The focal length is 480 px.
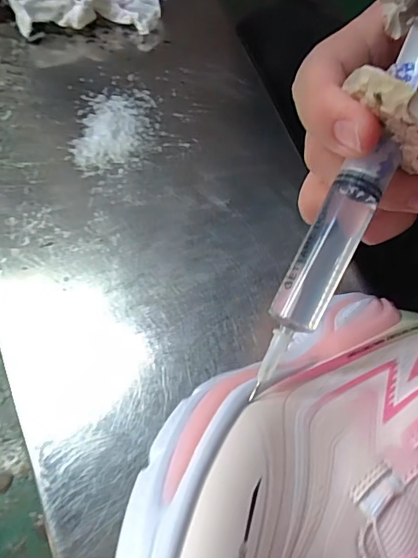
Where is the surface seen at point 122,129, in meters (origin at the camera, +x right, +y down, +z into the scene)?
(-0.062, -0.109, 0.372)

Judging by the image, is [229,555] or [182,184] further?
[182,184]

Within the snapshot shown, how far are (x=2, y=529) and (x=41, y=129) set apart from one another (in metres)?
0.276

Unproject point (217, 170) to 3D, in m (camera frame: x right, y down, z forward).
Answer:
(0.007, -0.078, 0.358)

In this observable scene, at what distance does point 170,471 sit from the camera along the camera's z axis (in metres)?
0.133

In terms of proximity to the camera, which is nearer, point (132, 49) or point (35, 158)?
point (35, 158)

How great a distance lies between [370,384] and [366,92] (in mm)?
100

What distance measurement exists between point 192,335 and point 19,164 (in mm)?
181

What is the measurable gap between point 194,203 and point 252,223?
0.043 meters

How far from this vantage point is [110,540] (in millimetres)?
260

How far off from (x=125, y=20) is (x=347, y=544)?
41.2 centimetres

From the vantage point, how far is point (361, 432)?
15.5cm

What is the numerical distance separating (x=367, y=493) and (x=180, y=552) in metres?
0.060

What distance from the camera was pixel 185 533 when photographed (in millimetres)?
118

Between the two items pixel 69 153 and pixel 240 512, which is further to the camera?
pixel 69 153

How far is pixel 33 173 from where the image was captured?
0.363 m

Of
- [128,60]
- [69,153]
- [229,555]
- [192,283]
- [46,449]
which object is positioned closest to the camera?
[229,555]

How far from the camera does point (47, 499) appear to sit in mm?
272

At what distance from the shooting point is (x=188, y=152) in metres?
0.366

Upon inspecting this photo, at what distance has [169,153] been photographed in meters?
0.366

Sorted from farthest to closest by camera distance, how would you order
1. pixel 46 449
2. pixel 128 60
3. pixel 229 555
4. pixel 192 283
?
pixel 128 60 > pixel 192 283 > pixel 46 449 > pixel 229 555

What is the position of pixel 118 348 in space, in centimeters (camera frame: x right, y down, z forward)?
(-5.7, 4.5, 30.8)

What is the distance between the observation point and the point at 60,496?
0.893ft
